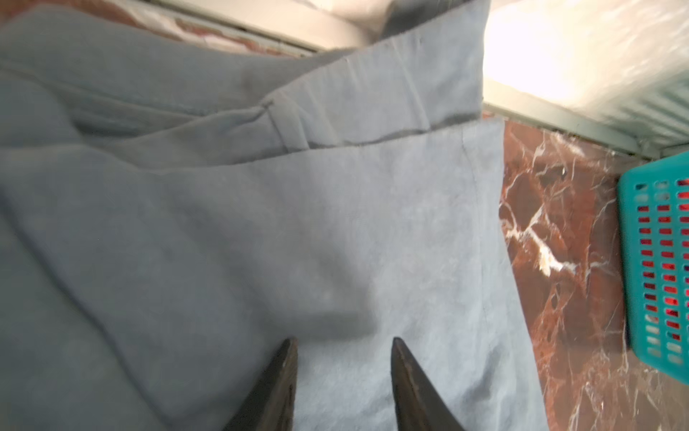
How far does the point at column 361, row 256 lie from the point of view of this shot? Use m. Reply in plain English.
The depth is 0.112 metres.
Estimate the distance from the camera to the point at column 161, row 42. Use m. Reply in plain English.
It's about 0.087 metres away.
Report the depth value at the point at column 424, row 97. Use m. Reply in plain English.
Its depth is about 0.130 metres.
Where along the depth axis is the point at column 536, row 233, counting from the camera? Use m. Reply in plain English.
0.191 metres from the camera.
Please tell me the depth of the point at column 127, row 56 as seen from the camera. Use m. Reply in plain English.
About 0.082 metres from the camera.
